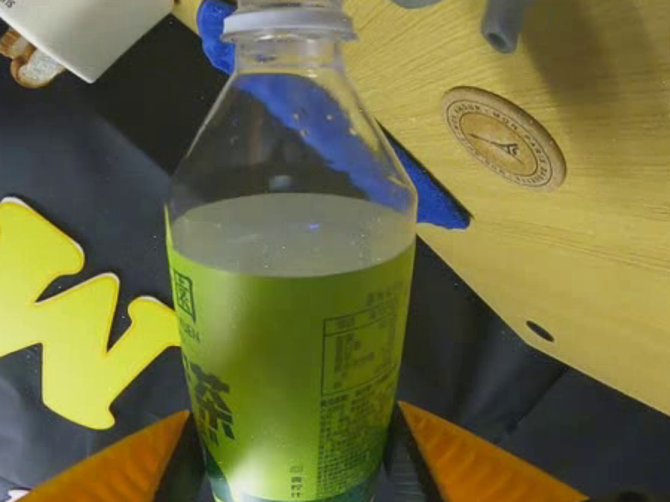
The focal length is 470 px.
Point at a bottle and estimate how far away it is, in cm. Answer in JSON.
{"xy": [290, 189], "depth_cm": 9.2}
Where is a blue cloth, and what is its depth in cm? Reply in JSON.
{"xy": [290, 95], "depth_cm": 9.7}
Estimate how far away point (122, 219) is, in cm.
57.9
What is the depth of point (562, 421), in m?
0.723
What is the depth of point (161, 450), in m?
0.110
